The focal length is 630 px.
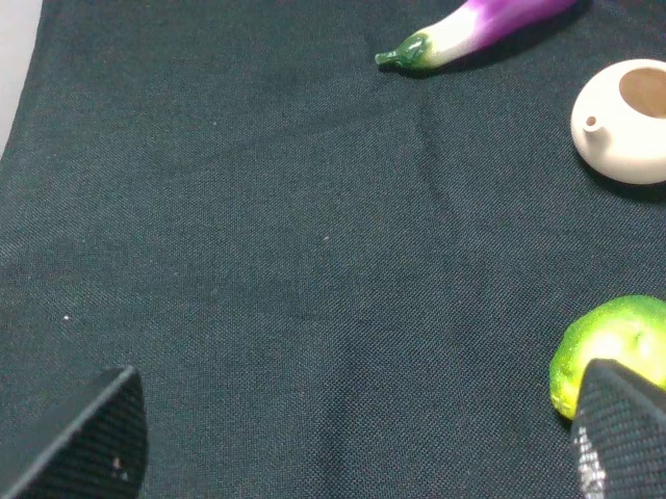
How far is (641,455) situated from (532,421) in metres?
0.28

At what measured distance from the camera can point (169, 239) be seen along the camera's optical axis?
16.64 inches

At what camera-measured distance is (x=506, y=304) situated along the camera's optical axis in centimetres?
39.4

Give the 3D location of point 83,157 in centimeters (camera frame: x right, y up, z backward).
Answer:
(-18.0, 6.4, -46.1)

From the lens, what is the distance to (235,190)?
0.44 metres

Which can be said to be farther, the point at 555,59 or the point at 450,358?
the point at 555,59

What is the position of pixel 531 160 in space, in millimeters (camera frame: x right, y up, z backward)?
(142, 61, -453)

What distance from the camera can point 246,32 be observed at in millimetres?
530

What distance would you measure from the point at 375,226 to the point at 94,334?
0.19m

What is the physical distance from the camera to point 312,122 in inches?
18.77

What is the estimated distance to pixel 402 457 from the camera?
1.137ft

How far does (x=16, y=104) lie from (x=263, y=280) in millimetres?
252

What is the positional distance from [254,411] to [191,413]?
35 millimetres

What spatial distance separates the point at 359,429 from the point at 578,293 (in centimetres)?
16.2

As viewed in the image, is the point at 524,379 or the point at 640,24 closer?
the point at 524,379

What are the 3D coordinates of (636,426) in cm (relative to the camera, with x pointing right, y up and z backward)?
(4.5, -2.7, -9.4)

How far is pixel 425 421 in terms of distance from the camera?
0.36 metres

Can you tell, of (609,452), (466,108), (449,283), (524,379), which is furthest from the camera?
(466,108)

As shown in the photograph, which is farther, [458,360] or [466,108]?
[466,108]

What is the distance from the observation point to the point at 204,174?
45.2 centimetres

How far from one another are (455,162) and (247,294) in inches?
6.95

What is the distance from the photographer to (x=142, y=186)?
446 millimetres

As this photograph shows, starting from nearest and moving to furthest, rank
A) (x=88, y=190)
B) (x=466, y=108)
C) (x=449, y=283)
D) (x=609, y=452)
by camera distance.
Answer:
1. (x=609, y=452)
2. (x=449, y=283)
3. (x=88, y=190)
4. (x=466, y=108)
